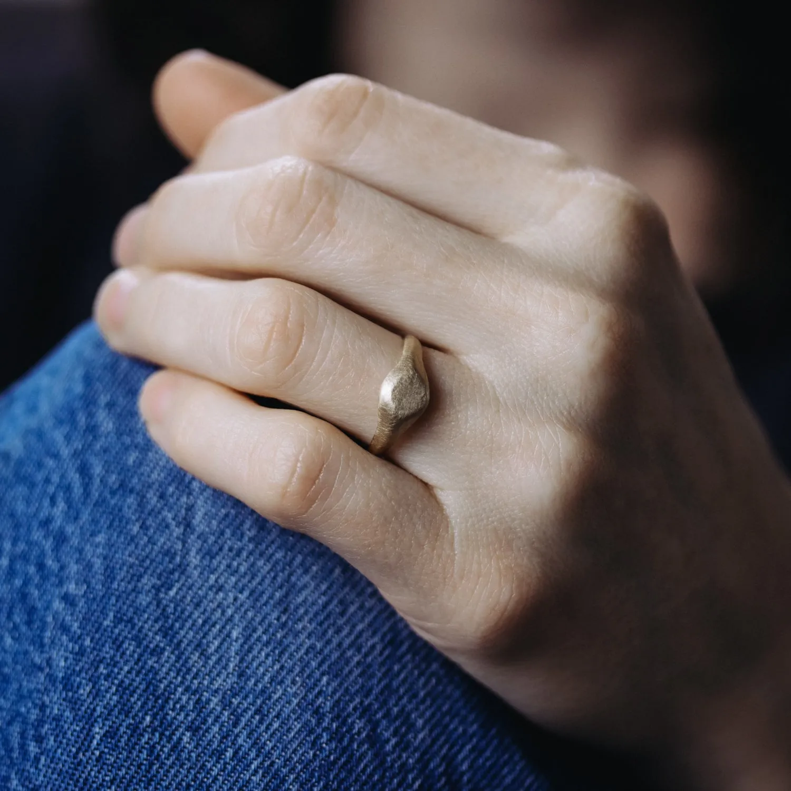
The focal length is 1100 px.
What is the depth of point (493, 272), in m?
0.18
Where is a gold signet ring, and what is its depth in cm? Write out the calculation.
Position in the image: (401, 395)
Opposite edges: (380, 454), (418, 341)
Span in pixels = sqrt((418 - 380)^2 + (454 - 341)^2) = 119 px
Real span: about 1.9 cm
Depth = focal length * real span / span in pixels = 1100 * 1.9 / 119 = 17.6 cm
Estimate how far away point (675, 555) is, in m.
0.20
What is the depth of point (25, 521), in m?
0.20
